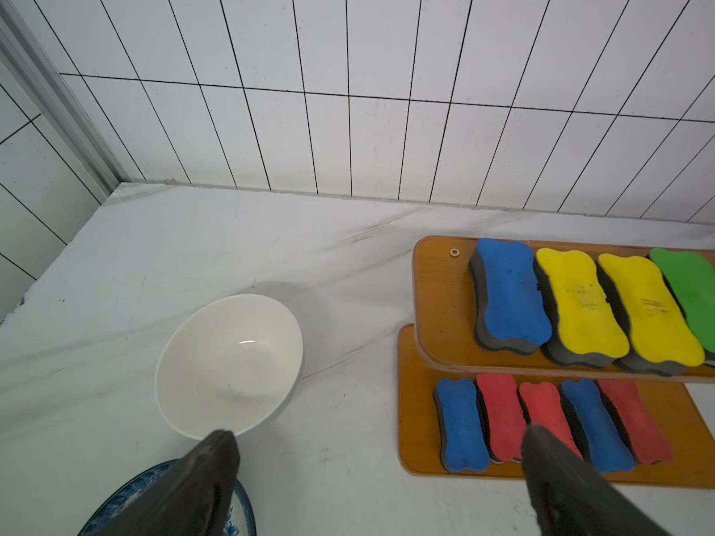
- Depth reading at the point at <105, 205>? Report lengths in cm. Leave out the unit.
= 45.7
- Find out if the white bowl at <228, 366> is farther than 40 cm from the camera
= Nope.
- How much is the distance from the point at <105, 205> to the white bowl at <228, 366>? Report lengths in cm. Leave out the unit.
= 33.3
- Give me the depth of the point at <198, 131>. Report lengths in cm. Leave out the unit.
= 44.0
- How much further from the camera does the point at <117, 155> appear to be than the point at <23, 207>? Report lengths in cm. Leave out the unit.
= 7.2
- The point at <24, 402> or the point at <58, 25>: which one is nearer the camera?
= point at <24, 402>
